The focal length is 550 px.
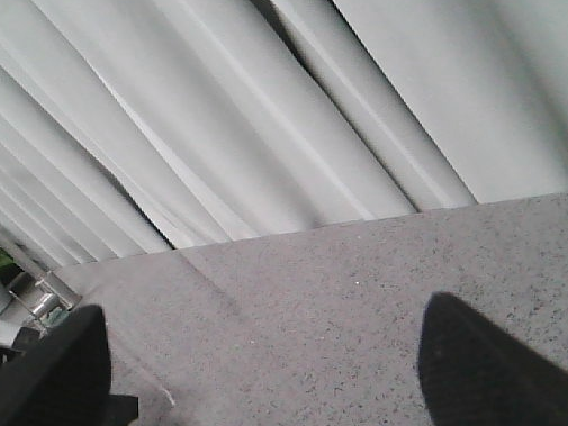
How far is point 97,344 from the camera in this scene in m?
0.106

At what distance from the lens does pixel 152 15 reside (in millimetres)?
648

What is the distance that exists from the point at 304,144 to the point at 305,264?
0.155m

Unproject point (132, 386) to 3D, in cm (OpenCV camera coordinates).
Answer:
(-20.3, 23.1, 74.5)

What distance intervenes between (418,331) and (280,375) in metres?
0.151

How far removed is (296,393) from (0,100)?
803mm

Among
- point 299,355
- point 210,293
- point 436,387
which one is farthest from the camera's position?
point 210,293

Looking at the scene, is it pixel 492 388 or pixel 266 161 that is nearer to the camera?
pixel 492 388

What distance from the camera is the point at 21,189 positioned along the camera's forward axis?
133.5 centimetres

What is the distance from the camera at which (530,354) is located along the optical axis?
0.090 metres

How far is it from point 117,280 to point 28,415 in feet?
3.793

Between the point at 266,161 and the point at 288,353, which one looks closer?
the point at 288,353

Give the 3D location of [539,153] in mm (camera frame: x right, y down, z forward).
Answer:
(219, -52, 483)

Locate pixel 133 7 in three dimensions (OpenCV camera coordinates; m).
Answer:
(-0.179, -0.245, 0.643)

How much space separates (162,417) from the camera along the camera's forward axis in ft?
2.077

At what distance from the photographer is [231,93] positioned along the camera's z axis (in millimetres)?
685

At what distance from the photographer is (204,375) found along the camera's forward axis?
64.3 cm

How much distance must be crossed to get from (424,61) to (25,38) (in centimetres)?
60.5

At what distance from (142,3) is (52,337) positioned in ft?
2.041

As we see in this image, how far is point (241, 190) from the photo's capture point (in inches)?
30.70

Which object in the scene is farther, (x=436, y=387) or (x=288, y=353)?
(x=288, y=353)

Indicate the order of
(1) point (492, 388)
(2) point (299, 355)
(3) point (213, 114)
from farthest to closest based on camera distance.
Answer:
(3) point (213, 114)
(2) point (299, 355)
(1) point (492, 388)

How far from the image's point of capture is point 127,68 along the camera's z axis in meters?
0.697
